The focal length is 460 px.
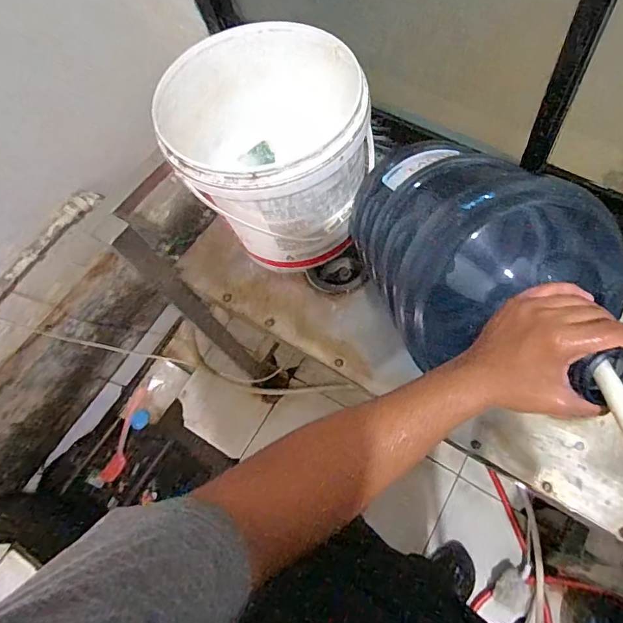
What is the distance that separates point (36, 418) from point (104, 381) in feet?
0.649

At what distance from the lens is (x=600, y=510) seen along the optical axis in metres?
0.661

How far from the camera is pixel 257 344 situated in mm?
1452

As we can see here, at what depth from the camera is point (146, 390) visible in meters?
1.591

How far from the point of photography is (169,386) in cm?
164.1

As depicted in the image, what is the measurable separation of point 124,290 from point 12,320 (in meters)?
0.261

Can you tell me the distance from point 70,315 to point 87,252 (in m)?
0.167

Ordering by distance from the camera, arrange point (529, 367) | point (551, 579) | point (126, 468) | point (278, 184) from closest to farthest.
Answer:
point (529, 367) < point (278, 184) < point (551, 579) < point (126, 468)

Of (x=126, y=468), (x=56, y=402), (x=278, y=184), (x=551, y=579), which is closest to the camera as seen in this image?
(x=278, y=184)

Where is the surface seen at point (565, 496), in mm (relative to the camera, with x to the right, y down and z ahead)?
(377, 271, 671)

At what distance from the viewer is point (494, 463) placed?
73.3cm

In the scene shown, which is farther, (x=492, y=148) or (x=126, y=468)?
(x=126, y=468)

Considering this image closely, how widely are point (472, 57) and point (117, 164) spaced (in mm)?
934

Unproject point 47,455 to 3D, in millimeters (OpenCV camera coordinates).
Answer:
(-693, 373, 1426)

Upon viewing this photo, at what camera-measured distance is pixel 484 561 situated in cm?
126.0

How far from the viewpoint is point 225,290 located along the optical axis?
89.8cm

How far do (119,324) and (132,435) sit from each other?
1.480 feet

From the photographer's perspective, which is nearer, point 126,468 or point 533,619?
point 533,619

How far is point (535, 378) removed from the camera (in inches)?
14.26

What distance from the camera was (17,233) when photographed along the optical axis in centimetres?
108.4

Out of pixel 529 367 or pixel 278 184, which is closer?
pixel 529 367

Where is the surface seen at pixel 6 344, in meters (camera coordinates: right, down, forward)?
(-0.675, 0.062, 1.176)

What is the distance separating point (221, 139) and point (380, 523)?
1.049 metres
